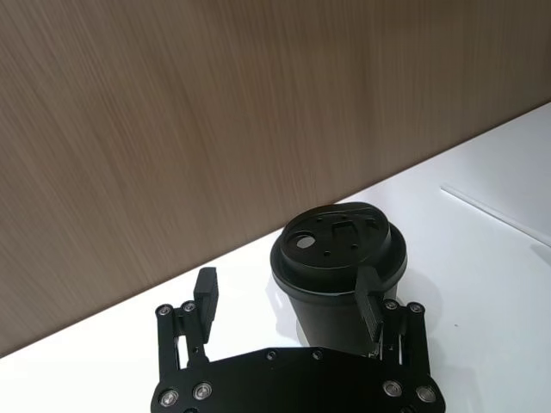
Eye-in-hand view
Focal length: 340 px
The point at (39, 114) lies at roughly 277mm from the camera.
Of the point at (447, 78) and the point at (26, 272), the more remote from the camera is the point at (447, 78).
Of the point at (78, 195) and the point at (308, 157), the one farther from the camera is the point at (308, 157).
